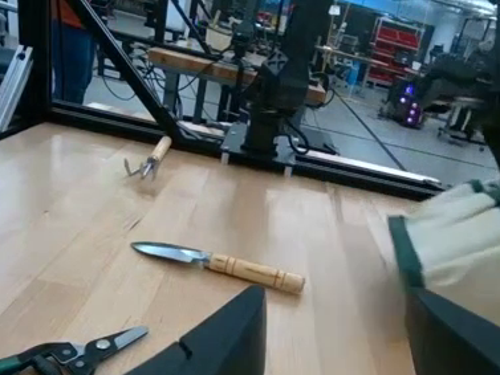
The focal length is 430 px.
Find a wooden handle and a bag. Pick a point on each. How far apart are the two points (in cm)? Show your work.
Wooden handle: at (226, 264), depth ≈ 40.8 cm
Bag: at (494, 251), depth ≈ 34.0 cm
Gap in the image plane ≈ 22.4 cm
Depth gap = 40.8 − 34.0 = 6.8 cm
Total distance = √(gap in the image plane² + depth gap²) = √(22.4² + 6.8²) = 23.4 cm
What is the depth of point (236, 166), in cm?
68.6
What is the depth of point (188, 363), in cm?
6.7
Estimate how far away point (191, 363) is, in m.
0.067
